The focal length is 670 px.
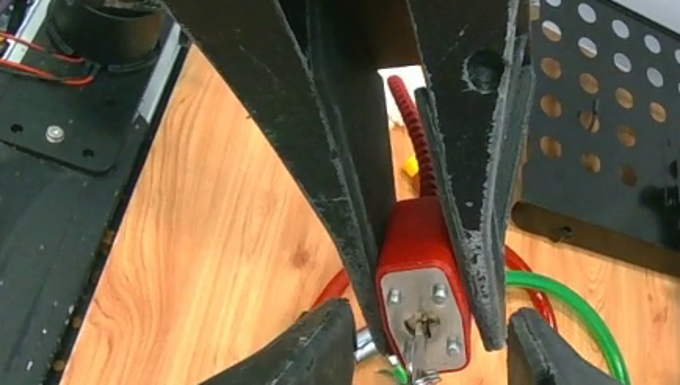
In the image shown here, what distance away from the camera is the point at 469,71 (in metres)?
0.125

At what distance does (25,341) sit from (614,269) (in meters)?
0.465

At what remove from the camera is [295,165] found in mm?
144

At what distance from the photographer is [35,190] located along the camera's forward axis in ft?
1.418

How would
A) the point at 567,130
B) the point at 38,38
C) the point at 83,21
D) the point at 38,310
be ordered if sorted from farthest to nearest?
1. the point at 567,130
2. the point at 38,38
3. the point at 83,21
4. the point at 38,310

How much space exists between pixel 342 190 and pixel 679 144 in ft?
1.926

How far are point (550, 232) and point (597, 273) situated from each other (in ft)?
0.212

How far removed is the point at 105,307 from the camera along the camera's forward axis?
42.0cm

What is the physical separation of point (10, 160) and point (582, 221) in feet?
1.352

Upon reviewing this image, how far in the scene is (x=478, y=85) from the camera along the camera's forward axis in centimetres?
12.6

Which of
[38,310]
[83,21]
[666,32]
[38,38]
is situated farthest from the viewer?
[666,32]

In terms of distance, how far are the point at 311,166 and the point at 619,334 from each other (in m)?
0.503

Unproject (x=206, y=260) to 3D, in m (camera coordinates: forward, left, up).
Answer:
(0.454, 0.084, -0.045)

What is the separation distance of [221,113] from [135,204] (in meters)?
0.094

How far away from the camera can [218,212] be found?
47.2 cm

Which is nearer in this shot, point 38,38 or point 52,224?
point 52,224

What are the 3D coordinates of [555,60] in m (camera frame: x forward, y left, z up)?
(0.607, -0.200, 0.123)

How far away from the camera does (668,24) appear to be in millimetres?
729

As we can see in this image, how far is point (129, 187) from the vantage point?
465 millimetres

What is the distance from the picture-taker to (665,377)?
55.6 cm

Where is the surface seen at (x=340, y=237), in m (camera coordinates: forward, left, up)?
(0.152, -0.001, -0.010)

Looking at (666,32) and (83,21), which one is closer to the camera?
(83,21)

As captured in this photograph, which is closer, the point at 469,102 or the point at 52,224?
the point at 469,102
